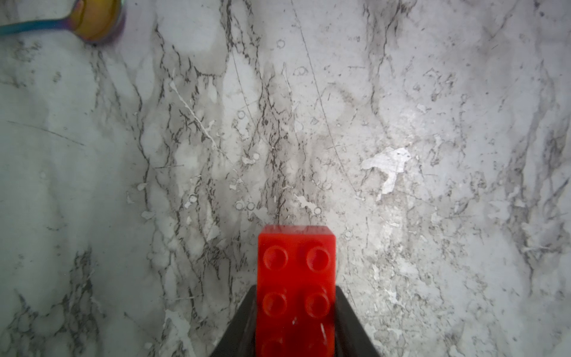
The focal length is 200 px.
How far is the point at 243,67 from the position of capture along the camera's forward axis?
132 mm

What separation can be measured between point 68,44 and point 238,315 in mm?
185

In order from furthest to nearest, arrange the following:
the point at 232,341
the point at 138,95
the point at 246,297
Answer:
the point at 138,95 → the point at 246,297 → the point at 232,341

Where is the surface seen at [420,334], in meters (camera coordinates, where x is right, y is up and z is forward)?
(0.091, -0.101, 0.141)

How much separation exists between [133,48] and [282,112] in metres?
0.103

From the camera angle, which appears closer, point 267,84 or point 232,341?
point 232,341

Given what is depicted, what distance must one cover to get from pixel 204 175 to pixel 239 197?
2.7 cm

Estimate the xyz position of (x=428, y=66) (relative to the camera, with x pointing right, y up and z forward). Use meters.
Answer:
(0.094, 0.075, 0.138)

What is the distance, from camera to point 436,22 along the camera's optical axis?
0.450 feet

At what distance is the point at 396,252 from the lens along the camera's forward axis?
0.139 metres

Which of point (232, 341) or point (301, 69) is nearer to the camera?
point (232, 341)

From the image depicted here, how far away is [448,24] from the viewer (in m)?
0.138

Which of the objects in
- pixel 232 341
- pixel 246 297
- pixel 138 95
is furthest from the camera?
pixel 138 95

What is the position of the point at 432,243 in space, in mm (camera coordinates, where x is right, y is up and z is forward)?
(99, -40, 140)

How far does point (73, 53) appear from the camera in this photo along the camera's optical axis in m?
0.127

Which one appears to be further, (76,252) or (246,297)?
(76,252)

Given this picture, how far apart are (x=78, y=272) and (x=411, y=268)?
22.4 centimetres

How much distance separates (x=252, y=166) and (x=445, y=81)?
144mm

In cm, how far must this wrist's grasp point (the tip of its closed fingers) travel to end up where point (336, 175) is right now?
7.5

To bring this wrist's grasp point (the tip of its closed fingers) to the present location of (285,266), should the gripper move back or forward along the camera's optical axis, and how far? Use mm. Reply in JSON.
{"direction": "back", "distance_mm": 23}

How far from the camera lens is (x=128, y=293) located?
132mm

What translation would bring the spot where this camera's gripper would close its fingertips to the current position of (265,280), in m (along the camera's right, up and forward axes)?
(-0.010, 0.017, -0.023)

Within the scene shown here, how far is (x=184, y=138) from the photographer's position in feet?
0.432

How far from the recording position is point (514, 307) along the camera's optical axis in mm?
144

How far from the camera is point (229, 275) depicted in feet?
0.442

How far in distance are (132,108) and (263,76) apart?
8.8cm

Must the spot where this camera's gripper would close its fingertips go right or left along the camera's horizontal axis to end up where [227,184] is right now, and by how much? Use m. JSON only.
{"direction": "left", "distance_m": 0.043}
